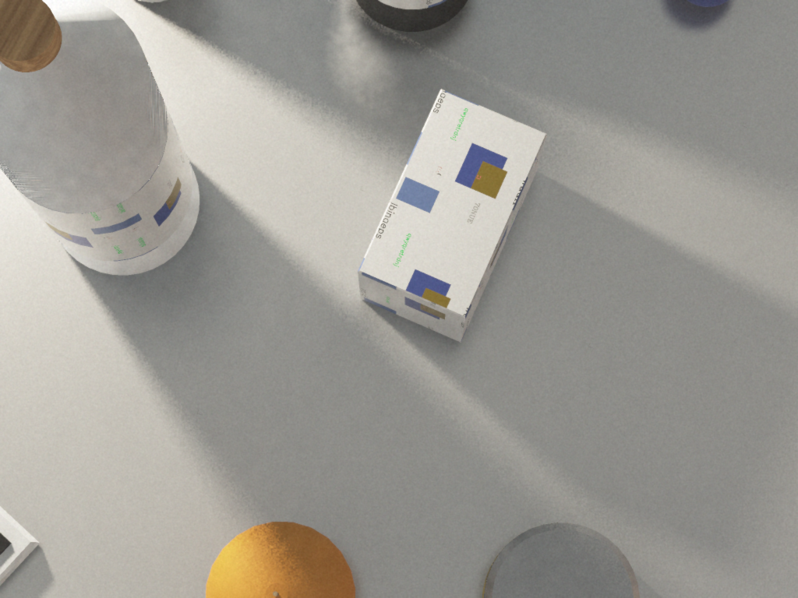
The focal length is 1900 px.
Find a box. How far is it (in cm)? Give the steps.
Pixel: (450, 215)
Opposite edges: (404, 317), (495, 112)
Span in the image = √((495 - 404)² + (317 - 112)²) = 224 px
Real span ≈ 12.9 cm
Distance from the camera = focal length × real span / span in the image = 1900 × 12.9 / 224 = 109.4 cm
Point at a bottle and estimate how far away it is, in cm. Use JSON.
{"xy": [92, 136], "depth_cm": 86.4}
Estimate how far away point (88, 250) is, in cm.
104.1
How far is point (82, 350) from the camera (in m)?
1.09
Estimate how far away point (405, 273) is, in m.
1.02
